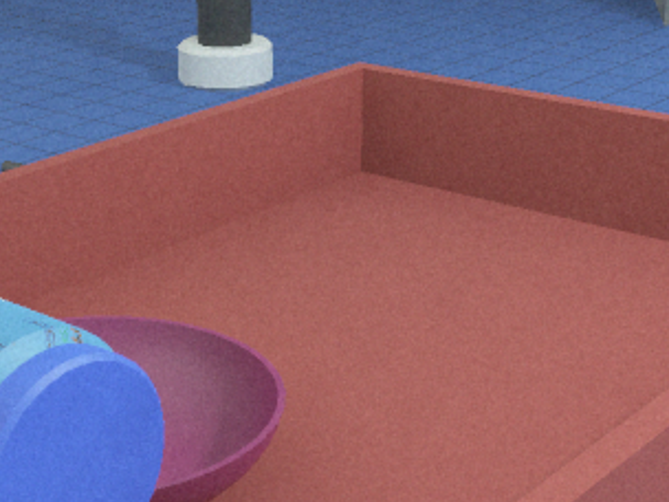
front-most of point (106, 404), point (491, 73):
point (106, 404)
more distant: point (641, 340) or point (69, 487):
point (641, 340)
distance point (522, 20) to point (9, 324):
111.3 centimeters
